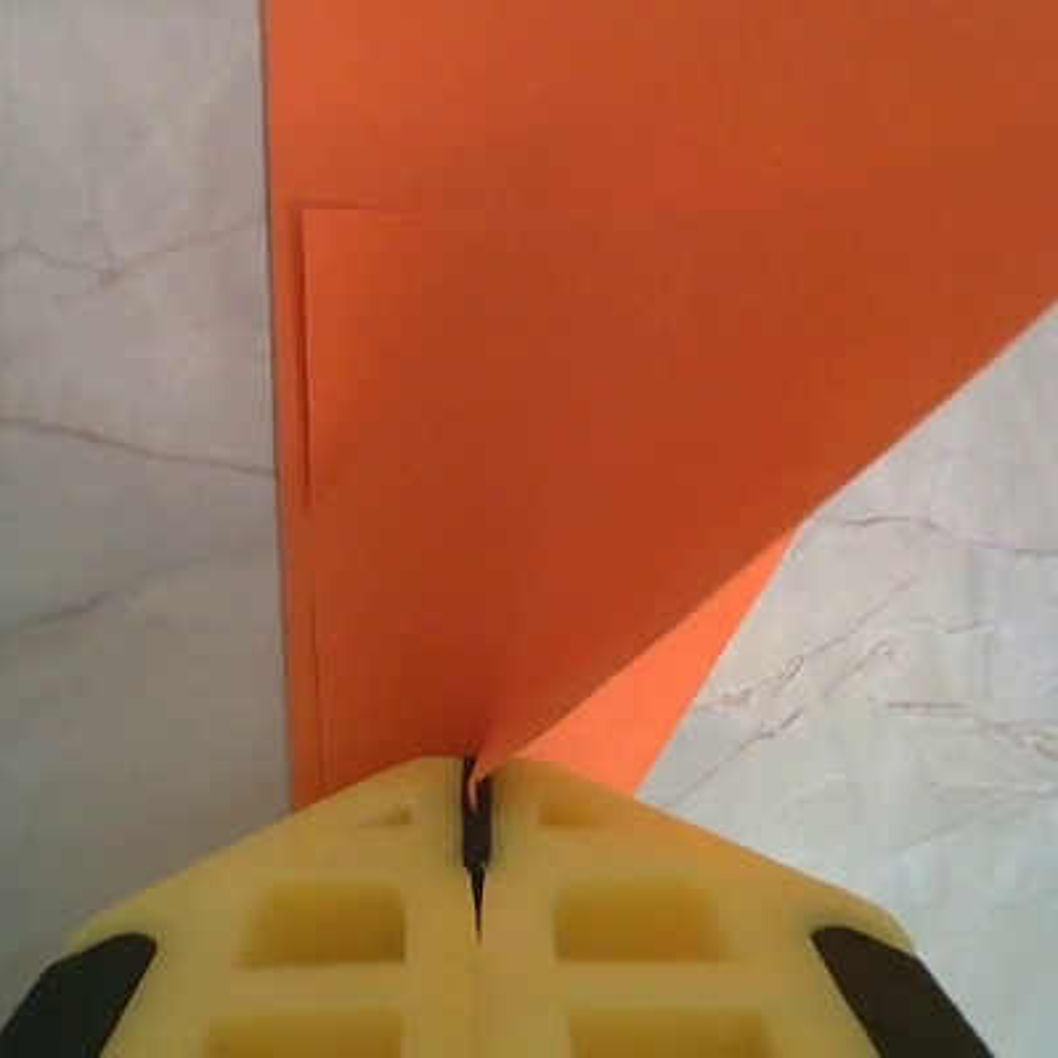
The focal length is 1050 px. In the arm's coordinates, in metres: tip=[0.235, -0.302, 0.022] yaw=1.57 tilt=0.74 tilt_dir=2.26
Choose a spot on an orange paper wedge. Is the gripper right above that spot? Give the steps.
Orange paper wedge: pixel (698, 186)
Going straight down, the gripper lands at: (445, 800)
Offset right in the image: about 0.032 m
Offset up in the image: about 0.061 m
Image right, in the arm's axes = (cos(yaw), sin(yaw)) = (cos(1.57), sin(1.57)) = (0.001, 1.000)
Image up, in the arm's axes = (-sin(yaw), cos(yaw)) = (-1.000, 0.001)
Move = offset right * image right + offset up * image up = 0.032 * (0.001, 1.000) + 0.061 * (-1.000, 0.001) = (-0.061, 0.032) m
Goal = tip + move = (0.235, -0.302) + (-0.061, 0.032) = (0.174, -0.270) m
Length of the move = sqrt((-0.061)^2 + 0.032^2) = 0.069 m
Lined up (within 0.02 m)? 0.069 >= 0.02, so no
